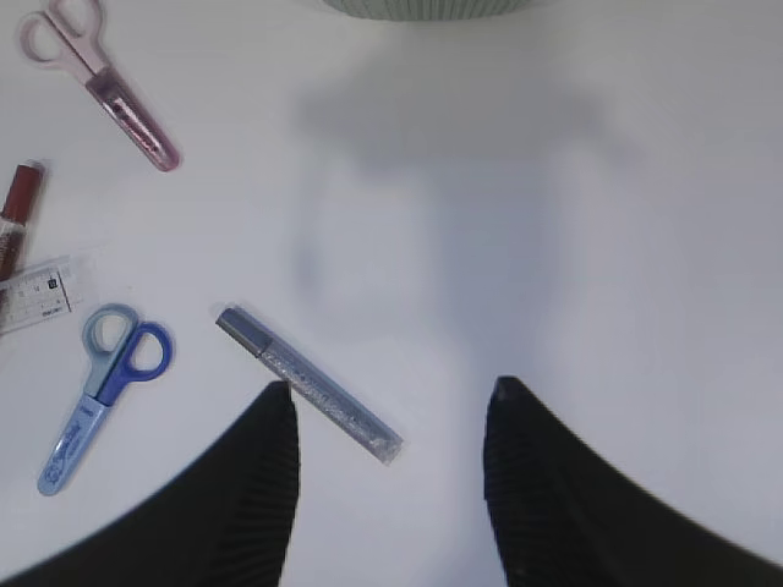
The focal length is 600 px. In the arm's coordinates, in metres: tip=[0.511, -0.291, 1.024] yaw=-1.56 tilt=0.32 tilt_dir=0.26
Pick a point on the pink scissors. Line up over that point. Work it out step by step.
Pink scissors: pixel (80, 55)
Spot straight below the gripper: (412, 269)
Gap right in the picture ≈ -0.196 m
Gap up in the picture ≈ 0.125 m
Picture right, in the arm's axes = (cos(yaw), sin(yaw)) = (cos(-1.56), sin(-1.56)) = (0.011, -1.000)
Picture up, in the arm's axes = (-sin(yaw), cos(yaw)) = (1.000, 0.011)
Move = gap right × picture right + gap up × picture up = -0.196 × (0.011, -1.000) + 0.125 × (1.000, 0.011) = (0.123, 0.197) m
Target = tip + move = (0.511, -0.291) + (0.123, 0.197) = (0.634, -0.094) m
Distance to move = √(0.123² + 0.197²) = 0.232 m
Lined up before moving (within 0.02 m)? 0.232 ≥ 0.02, so no
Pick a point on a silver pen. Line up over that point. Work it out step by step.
Silver pen: pixel (264, 345)
Spot straight below the gripper: (412, 269)
Gap right in the picture ≈ -0.085 m
Gap up in the picture ≈ -0.043 m
Picture right, in the arm's axes = (cos(yaw), sin(yaw)) = (cos(-1.56), sin(-1.56)) = (0.011, -1.000)
Picture up, in the arm's axes = (-sin(yaw), cos(yaw)) = (1.000, 0.011)
Move = gap right × picture right + gap up × picture up = -0.085 × (0.011, -1.000) + (-0.043) × (1.000, 0.011) = (-0.044, 0.085) m
Target = tip + move = (0.511, -0.291) + (-0.044, 0.085) = (0.467, -0.206) m
Distance to move = √((-0.044)² + 0.085²) = 0.096 m
Lined up before moving (within 0.02 m)? 0.096 ≥ 0.02, so no
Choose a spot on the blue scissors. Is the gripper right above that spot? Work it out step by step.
Blue scissors: pixel (113, 372)
Spot straight below the gripper: (412, 269)
Gap right in the picture ≈ -0.178 m
Gap up in the picture ≈ -0.060 m
Picture right, in the arm's axes = (cos(yaw), sin(yaw)) = (cos(-1.56), sin(-1.56)) = (0.011, -1.000)
Picture up, in the arm's axes = (-sin(yaw), cos(yaw)) = (1.000, 0.011)
Move = gap right × picture right + gap up × picture up = -0.178 × (0.011, -1.000) + (-0.060) × (1.000, 0.011) = (-0.062, 0.177) m
Target = tip + move = (0.511, -0.291) + (-0.062, 0.177) = (0.449, -0.114) m
Distance to move = √((-0.062)² + 0.177²) = 0.188 m
Lined up (within 0.02 m)? 0.188 ≥ 0.02, so no
